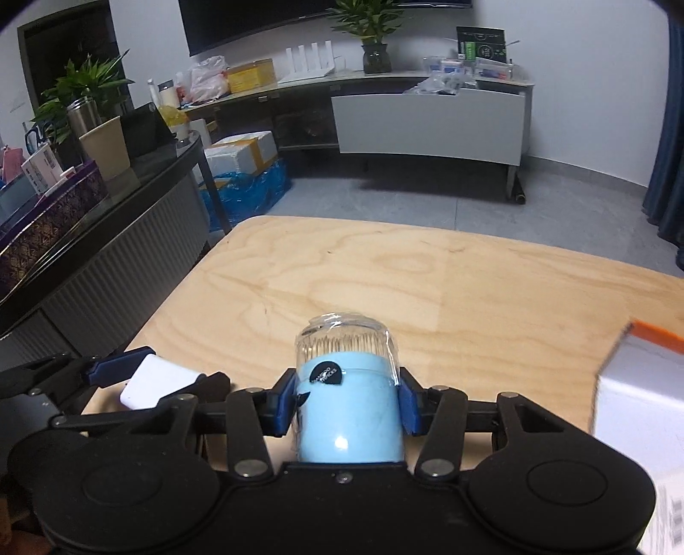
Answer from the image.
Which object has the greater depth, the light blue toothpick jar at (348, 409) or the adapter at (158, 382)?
the adapter

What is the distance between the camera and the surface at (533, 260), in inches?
approximately 8.8 inches

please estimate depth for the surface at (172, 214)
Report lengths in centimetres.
approximately 47.8 centimetres

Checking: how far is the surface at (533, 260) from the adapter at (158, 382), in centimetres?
approximately 27.7 centimetres

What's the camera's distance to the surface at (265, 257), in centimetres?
approximately 27.1 centimetres

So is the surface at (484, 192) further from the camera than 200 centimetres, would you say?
no

